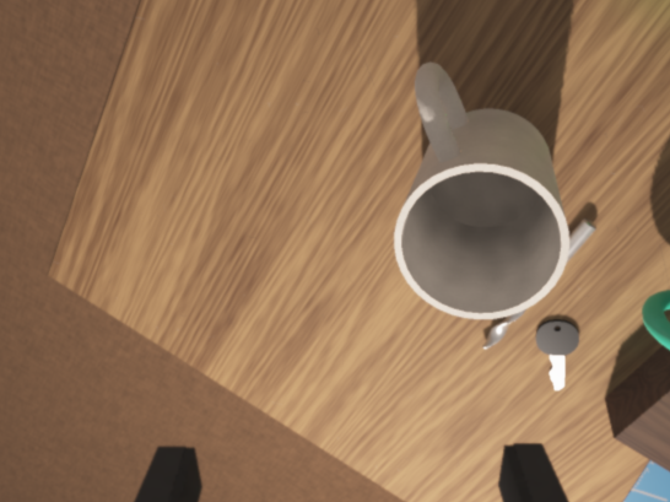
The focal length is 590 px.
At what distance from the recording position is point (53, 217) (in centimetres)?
154.8

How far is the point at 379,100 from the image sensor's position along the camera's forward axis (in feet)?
1.080

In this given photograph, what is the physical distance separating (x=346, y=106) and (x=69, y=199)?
1.361 m

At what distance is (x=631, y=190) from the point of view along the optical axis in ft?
1.036

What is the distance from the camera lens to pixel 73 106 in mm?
1392

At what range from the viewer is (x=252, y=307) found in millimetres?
412

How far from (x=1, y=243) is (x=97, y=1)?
2.464 feet

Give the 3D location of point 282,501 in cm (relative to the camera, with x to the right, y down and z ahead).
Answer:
(-16.0, 76.6, 179.2)

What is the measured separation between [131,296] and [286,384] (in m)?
0.131

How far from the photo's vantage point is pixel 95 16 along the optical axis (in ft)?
4.217

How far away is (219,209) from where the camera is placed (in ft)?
1.262

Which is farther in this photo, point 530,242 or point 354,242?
point 354,242

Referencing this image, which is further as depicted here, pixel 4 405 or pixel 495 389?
pixel 4 405

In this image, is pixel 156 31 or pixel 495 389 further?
pixel 495 389

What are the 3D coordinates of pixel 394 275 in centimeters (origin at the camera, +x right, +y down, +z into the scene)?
(3.8, 1.6, 37.3)

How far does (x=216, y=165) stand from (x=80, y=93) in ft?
3.834

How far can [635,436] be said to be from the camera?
0.336 metres
